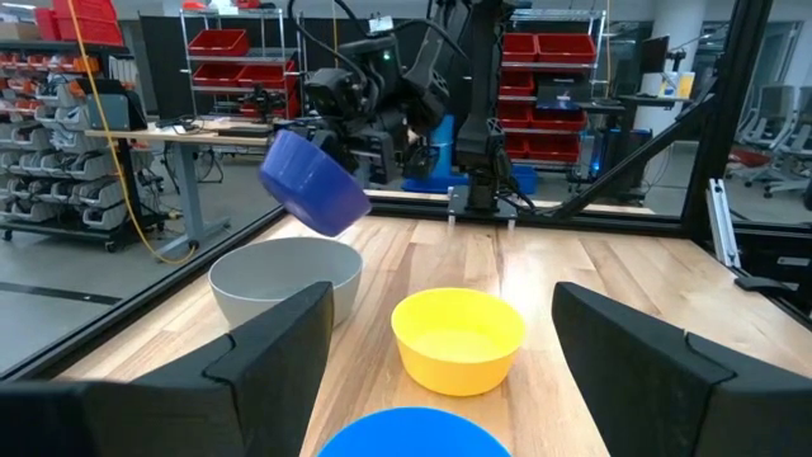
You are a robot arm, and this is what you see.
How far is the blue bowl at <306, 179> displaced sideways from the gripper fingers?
4.0 in left
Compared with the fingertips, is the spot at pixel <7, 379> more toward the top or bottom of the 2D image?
Bottom
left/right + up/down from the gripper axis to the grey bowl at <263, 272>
7.2 in left, 6.0 in down
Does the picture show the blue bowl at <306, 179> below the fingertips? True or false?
False
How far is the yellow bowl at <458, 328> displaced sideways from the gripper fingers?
1.5 in right
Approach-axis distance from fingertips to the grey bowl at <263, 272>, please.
13.3 in
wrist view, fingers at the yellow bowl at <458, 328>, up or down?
Down
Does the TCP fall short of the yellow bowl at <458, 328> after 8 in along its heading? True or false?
True
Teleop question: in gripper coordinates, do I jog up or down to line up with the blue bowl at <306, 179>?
Down
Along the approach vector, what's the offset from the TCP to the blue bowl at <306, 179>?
10.0 in
